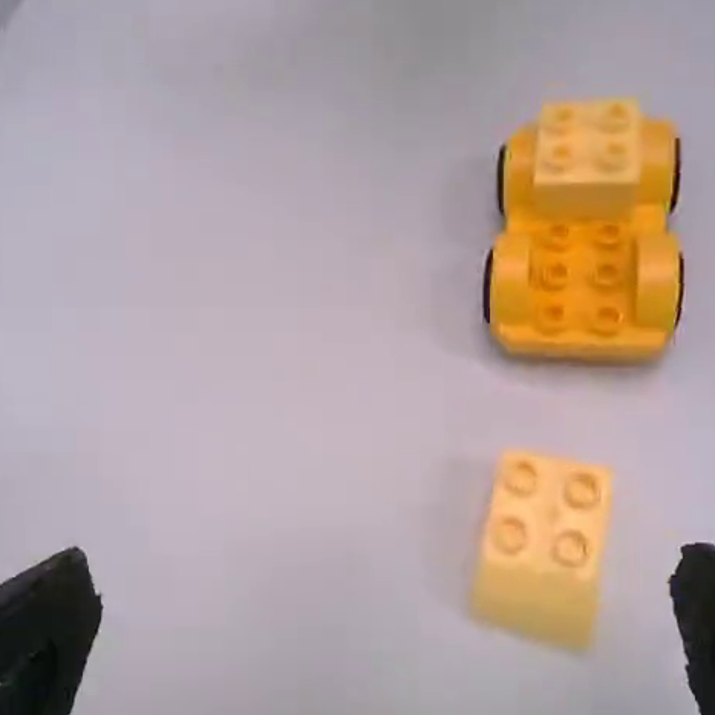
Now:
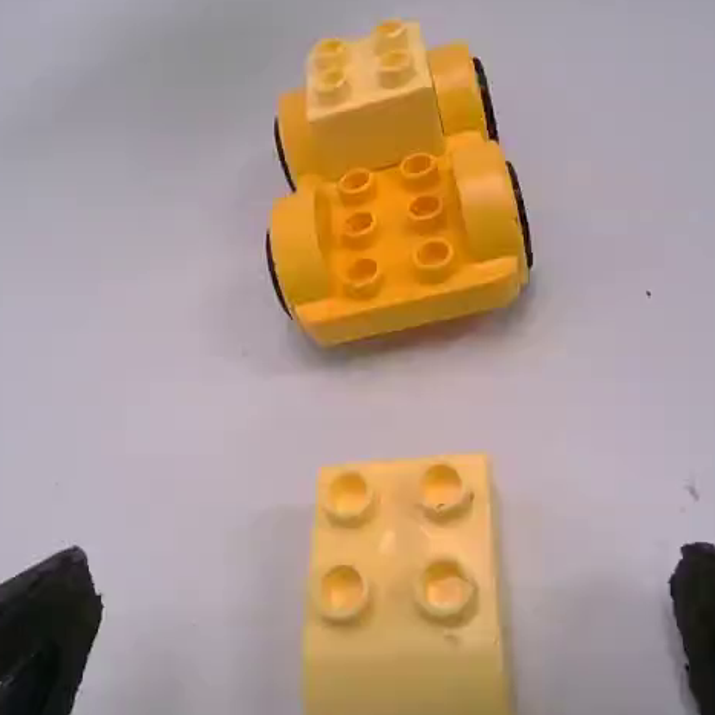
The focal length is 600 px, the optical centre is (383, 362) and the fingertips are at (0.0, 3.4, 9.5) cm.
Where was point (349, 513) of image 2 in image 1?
[522, 487]
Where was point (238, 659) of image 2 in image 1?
[422, 544]
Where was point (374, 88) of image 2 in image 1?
[591, 167]
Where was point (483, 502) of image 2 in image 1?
[605, 504]
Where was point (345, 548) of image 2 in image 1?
[515, 507]
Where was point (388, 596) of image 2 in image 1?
[537, 543]
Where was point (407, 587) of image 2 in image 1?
[550, 540]
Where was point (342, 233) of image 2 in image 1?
[542, 276]
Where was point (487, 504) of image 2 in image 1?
[608, 505]
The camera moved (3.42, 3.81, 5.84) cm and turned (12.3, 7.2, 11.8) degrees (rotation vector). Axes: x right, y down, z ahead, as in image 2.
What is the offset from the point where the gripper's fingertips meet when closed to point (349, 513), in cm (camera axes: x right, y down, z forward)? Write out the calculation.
Match in image 1: (522, 487)
Lens distortion: small
Corrected for the turn = (522, 487) rotated by (-12.3, -7.2, -11.8) degrees = (488, 599)
Disparity in x = 488 - 349 = 139 px
Pixels from centre = 488 - 383 = 105 px
Depth = (focal length × move right - pixels from centre × move ahead) / disparity = (600 × 3.42 - 105 × 5.84) / 139 = (2052 - 613.2) / 139 = 1438.8 / 139 = 10.4 cm
Right of the camera = (x - centre x) × depth / focal length = (349 - 383) × 10.4 / 600 = -0.6 cm
Down from the camera = (y - centre y) × depth / focal length = (513 - 362) × 10.4 / 600 = 2.6 cm
Offset = (right, down, depth) - fingertips = (-0.6, 2.6, 10.4) - (0.0, 3.4, 9.5) = (-0.6, -0.8, 0.9) cm
Between the fingers? maybe
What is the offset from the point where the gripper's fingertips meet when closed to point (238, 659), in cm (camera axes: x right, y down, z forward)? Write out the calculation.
Match in image 1: (422, 544)
Lens distortion: small
Corrected for the turn = (422, 544) rotated by (-12.3, -7.2, -11.8) degrees = (401, 690)
Disparity in x = 401 - 238 = 163 px
Pixels from centre = 401 - 383 = 18 px
Depth = (focal length × move right - pixels from centre × move ahead) / disparity = (600 × 3.42 - 18 × 5.84) / 163 = (2052 - 105.12) / 163 = 1946.88 / 163 = 11.9 cm
Right of the camera = (x - centre x) × depth / focal length = (238 - 383) × 11.9 / 600 = -2.9 cm
Down from the camera = (y - centre y) × depth / focal length = (659 - 362) × 11.9 / 600 = 5.9 cm
Offset = (right, down, depth) - fingertips = (-2.9, 5.9, 11.9) - (0.0, 3.4, 9.5) = (-2.9, 2.5, 2.4) cm
Between the fingers? no
